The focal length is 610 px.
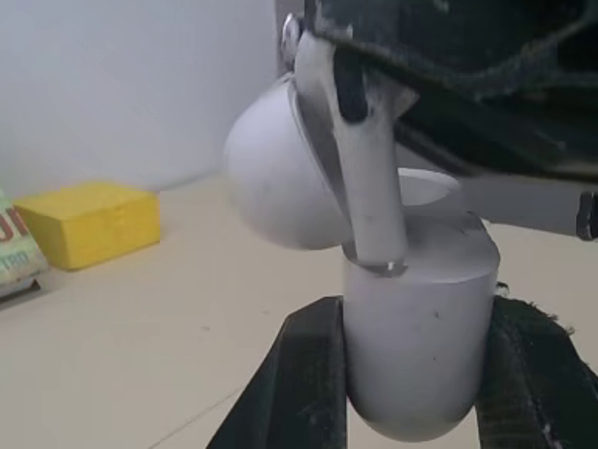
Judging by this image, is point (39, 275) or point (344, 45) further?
point (39, 275)

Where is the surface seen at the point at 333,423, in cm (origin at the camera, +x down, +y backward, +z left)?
(2.1, -6.4, -0.4)

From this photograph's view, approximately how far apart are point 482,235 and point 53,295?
0.48 meters

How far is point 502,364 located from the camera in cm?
7.3

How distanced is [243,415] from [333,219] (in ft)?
0.08

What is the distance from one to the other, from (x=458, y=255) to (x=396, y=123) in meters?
0.02

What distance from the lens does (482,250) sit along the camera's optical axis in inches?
2.97

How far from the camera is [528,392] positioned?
0.06 metres

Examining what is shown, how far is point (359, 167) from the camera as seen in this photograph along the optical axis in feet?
0.21

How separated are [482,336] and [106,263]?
0.52 m

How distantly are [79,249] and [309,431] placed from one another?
20.42 inches

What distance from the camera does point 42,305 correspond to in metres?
0.49

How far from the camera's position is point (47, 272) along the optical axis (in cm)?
55.0

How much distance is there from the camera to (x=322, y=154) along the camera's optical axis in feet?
0.23

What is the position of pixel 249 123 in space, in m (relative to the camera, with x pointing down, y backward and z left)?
(-0.012, -0.072, 0.006)

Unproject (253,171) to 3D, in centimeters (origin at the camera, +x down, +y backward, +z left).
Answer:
(-0.6, -7.1, 0.5)

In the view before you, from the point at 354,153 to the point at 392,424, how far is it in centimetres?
4.0

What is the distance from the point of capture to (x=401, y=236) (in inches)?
2.77

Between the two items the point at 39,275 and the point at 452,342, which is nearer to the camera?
the point at 452,342

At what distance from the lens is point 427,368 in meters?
0.07
